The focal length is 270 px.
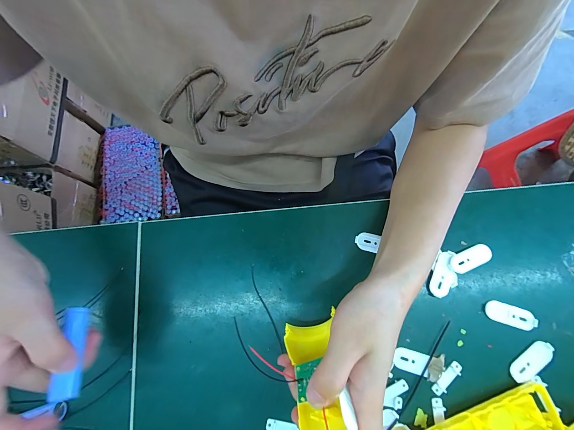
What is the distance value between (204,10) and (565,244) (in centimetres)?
41.9

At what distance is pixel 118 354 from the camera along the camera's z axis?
0.27m

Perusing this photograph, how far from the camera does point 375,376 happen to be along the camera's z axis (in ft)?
0.58

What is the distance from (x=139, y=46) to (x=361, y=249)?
267mm

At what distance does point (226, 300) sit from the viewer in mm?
288

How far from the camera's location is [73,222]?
35.61 inches

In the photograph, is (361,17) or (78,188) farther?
(78,188)

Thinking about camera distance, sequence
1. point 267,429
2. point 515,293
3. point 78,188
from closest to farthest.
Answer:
1. point 267,429
2. point 515,293
3. point 78,188

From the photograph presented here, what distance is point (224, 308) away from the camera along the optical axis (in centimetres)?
28.6

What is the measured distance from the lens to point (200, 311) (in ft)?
0.94

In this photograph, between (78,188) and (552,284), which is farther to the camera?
(78,188)

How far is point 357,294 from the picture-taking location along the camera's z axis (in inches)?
8.04

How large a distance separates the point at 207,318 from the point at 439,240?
23.9 centimetres

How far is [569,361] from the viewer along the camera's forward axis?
26.9 cm

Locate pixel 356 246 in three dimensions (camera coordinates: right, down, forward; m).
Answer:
(0.078, 0.036, 0.300)

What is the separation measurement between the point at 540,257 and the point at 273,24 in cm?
35.6

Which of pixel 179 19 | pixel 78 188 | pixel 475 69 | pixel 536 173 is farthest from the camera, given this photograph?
pixel 536 173

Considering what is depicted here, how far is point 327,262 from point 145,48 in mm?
250

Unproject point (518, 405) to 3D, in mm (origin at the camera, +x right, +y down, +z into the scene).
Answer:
(218, 179, 253)

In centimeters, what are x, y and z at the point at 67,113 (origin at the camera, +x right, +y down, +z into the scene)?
(-78.8, -36.3, 96.7)

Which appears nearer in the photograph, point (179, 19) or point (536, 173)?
point (179, 19)

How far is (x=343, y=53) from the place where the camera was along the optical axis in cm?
21.2

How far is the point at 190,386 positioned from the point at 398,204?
0.27m
